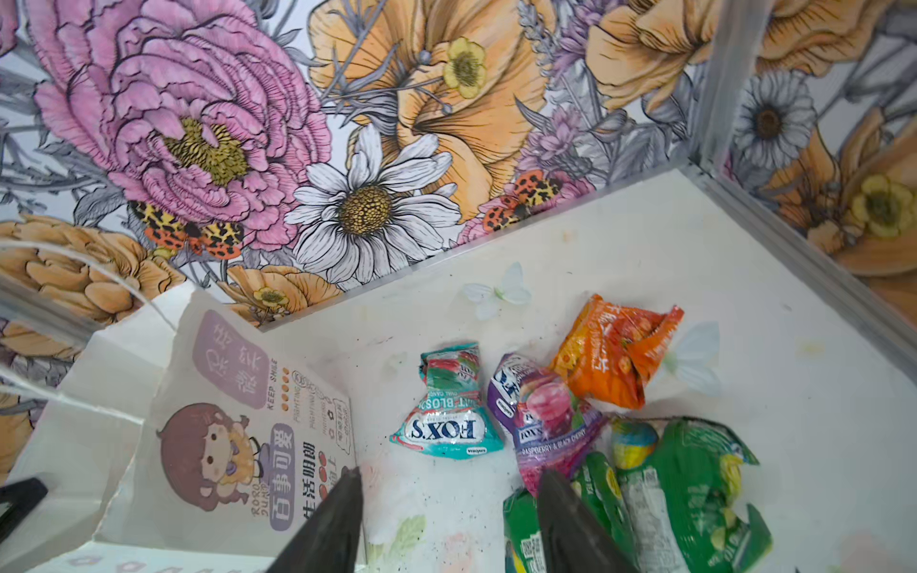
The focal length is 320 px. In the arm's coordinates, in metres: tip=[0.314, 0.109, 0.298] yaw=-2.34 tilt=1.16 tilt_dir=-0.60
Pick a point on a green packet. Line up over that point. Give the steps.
Green packet: at (679, 476)
Spot straight below the gripper: (558, 542)
Offset right in the image ≈ 0.110 m
Offset up in the image ≈ 0.034 m
Image right, in the arm's axes = (cos(yaw), sin(yaw)) = (cos(-2.34), sin(-2.34)) = (-0.696, -0.718)
Image up, in the arm's axes = (-sin(yaw), cos(yaw)) = (0.718, -0.696)
Move = offset right × image right + offset up × image up = 0.110 × (-0.696, -0.718) + 0.034 × (0.718, -0.696) = (-0.052, -0.103) m
Goal = tip + move = (0.314, 0.109) + (-0.052, -0.103) = (0.262, 0.006) m
Distance to move = √((-0.052)² + (-0.103)²) = 0.115 m
Lined up before moving (within 0.02 m)? 0.115 ≥ 0.02, so no
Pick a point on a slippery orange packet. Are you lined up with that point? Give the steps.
Slippery orange packet: at (609, 356)
Spot straight below the gripper: (558, 542)
Offset right in the image ≈ 0.089 m
Offset up in the image ≈ 0.143 m
Image right, in the arm's axes = (cos(yaw), sin(yaw)) = (cos(-2.34), sin(-2.34)) = (-0.696, -0.718)
Image up, in the arm's axes = (-sin(yaw), cos(yaw)) = (0.718, -0.696)
Move = offset right × image right + offset up × image up = 0.089 × (-0.696, -0.718) + 0.143 × (0.718, -0.696) = (0.041, -0.163) m
Goal = tip + move = (0.314, 0.109) + (0.041, -0.163) = (0.355, -0.054) m
Distance to move = √(0.041² + (-0.163)²) = 0.168 m
Lined up (within 0.02 m)? 0.168 ≥ 0.02, so no
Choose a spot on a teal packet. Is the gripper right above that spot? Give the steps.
Teal packet: at (447, 428)
Spot straight below the gripper: (558, 542)
Offset right in the image ≈ -0.097 m
Offset up in the image ≈ 0.101 m
Image right, in the arm's axes = (cos(yaw), sin(yaw)) = (cos(-2.34), sin(-2.34)) = (-0.696, -0.718)
Image up, in the arm's axes = (-sin(yaw), cos(yaw)) = (0.718, -0.696)
Move = offset right × image right + offset up × image up = -0.097 × (-0.696, -0.718) + 0.101 × (0.718, -0.696) = (0.140, -0.001) m
Goal = tip + move = (0.314, 0.109) + (0.140, -0.001) = (0.454, 0.108) m
Distance to move = √(0.140² + (-0.001)²) = 0.140 m
Lined up (within 0.02 m)? 0.140 ≥ 0.02, so no
